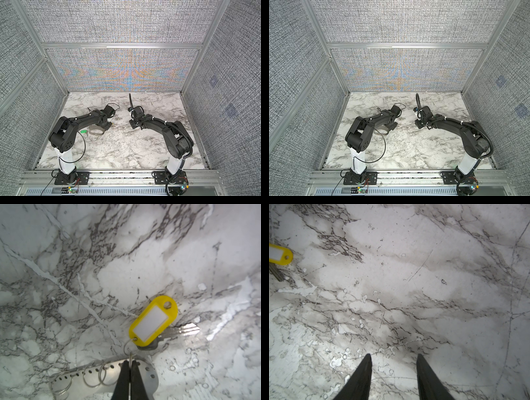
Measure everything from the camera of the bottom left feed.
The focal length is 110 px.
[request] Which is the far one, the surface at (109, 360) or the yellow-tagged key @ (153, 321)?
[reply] Probably the surface at (109, 360).
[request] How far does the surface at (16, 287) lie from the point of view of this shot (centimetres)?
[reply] It's about 12.4 centimetres away.
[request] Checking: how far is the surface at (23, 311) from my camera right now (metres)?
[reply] Depth: 0.131 metres.
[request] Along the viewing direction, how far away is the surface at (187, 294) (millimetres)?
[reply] It's 84 millimetres away.
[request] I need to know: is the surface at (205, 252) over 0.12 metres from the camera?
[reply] No
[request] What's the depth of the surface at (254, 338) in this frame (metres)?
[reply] The camera is 0.080 metres from the surface at (254, 338).
